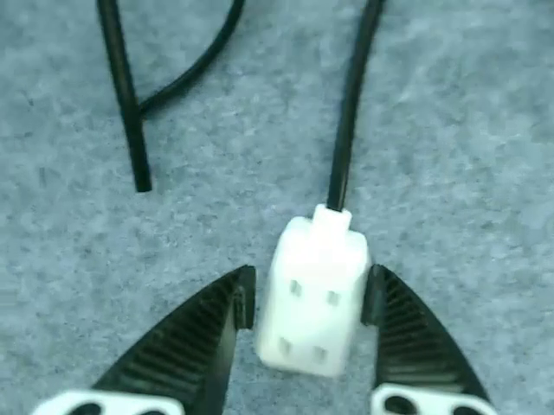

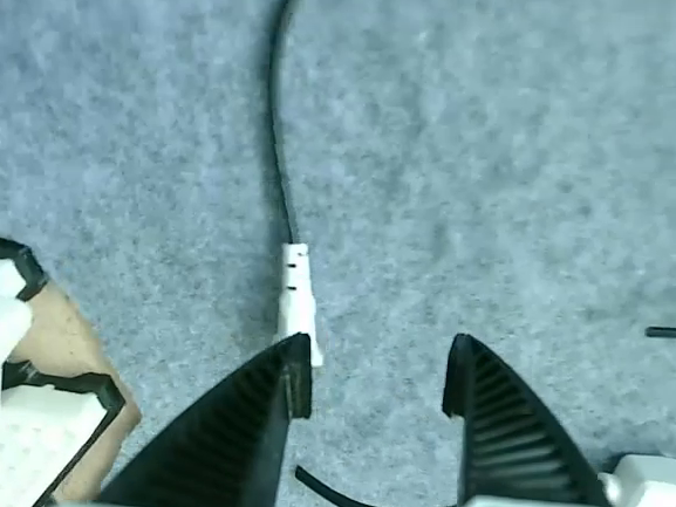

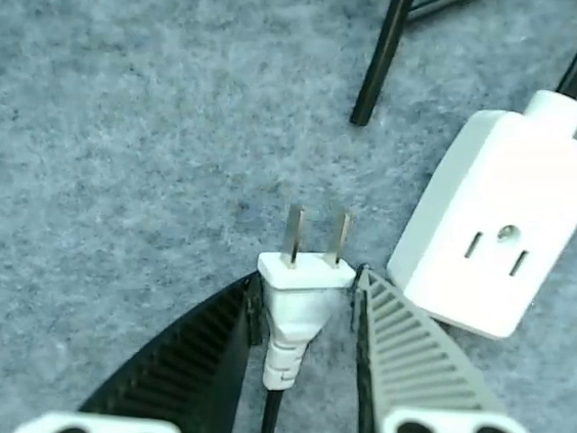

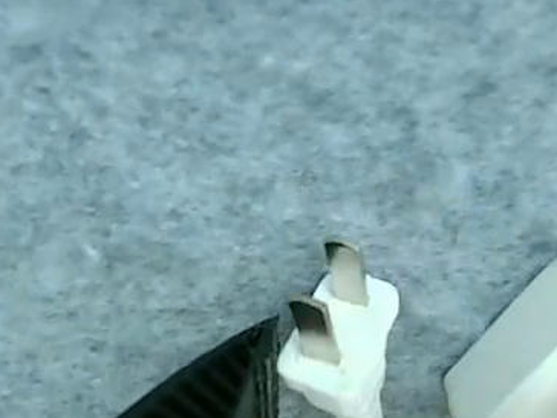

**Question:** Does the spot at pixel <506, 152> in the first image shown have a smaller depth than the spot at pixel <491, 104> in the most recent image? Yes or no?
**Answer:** No

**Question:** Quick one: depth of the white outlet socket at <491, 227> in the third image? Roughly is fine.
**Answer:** 0.11 metres

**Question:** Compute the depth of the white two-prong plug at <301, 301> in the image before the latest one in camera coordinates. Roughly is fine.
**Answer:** 0.12 metres

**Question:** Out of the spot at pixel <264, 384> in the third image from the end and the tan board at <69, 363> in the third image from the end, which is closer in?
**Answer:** The spot at pixel <264, 384> in the third image from the end

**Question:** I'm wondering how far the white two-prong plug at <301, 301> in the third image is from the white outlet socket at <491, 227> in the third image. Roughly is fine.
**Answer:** 0.05 metres

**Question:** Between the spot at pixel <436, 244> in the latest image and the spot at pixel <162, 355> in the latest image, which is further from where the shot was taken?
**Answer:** The spot at pixel <162, 355> in the latest image

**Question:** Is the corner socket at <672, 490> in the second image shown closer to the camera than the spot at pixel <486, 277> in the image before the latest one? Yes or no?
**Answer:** No

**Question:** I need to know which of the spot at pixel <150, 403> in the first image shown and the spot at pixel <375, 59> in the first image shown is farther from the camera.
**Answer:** The spot at pixel <375, 59> in the first image shown

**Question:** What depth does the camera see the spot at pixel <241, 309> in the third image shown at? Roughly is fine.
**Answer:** 0.11 metres

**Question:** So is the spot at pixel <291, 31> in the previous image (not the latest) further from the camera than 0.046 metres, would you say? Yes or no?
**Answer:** Yes

